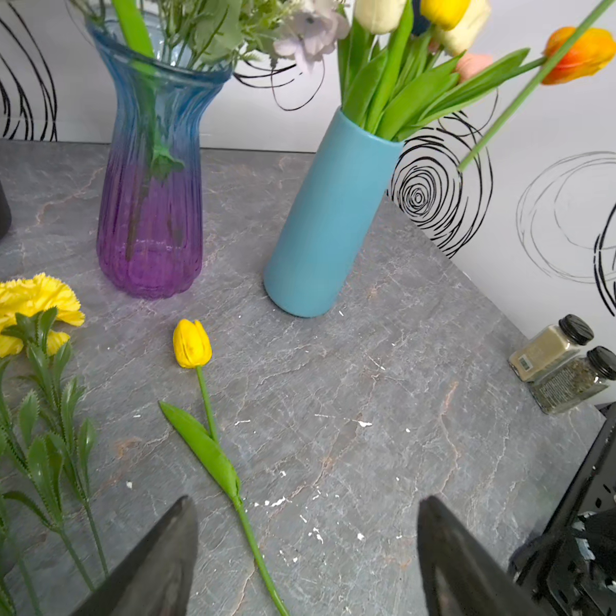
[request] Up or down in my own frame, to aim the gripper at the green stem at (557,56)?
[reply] up
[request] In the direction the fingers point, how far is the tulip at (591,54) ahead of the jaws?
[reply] ~0.229 metres
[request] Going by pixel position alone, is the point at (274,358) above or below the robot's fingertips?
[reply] above
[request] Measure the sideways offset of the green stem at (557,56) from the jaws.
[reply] 0.175 metres to the right
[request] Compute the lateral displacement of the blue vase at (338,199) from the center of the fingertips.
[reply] 0.028 metres to the right
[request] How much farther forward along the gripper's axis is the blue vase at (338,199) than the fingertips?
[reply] ~0.283 metres
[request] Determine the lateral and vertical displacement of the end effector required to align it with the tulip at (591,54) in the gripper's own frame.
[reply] 0.198 metres to the right, then 0.130 metres up
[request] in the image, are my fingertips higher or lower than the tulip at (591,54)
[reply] lower
